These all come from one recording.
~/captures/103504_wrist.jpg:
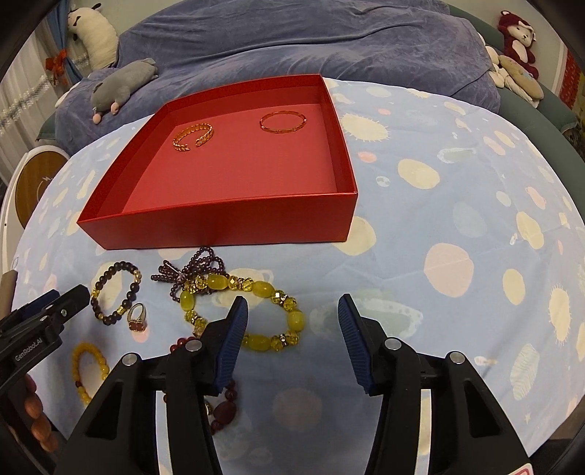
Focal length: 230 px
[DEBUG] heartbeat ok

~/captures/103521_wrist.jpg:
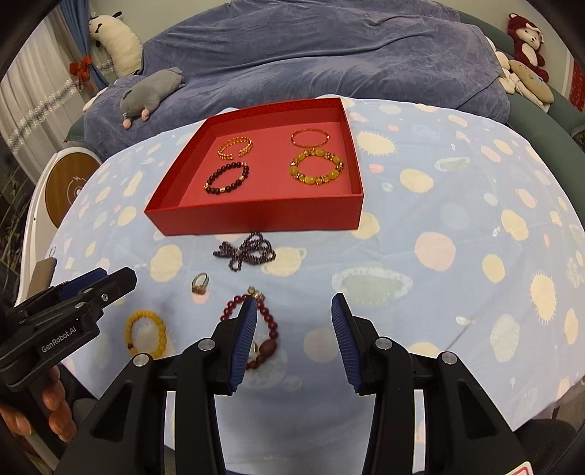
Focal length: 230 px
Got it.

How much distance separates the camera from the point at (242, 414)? around 0.144 metres
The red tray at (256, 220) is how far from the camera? around 0.220 metres
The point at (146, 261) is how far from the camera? around 0.247 metres
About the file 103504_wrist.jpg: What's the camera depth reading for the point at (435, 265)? around 0.143 metres
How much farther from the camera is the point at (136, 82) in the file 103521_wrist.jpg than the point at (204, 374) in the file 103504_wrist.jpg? 0.839 metres
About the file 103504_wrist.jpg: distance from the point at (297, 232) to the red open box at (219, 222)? around 0.052 metres
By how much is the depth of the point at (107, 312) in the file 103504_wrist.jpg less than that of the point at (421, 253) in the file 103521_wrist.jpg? 0.053 metres
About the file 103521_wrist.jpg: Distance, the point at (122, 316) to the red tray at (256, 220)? around 0.207 metres
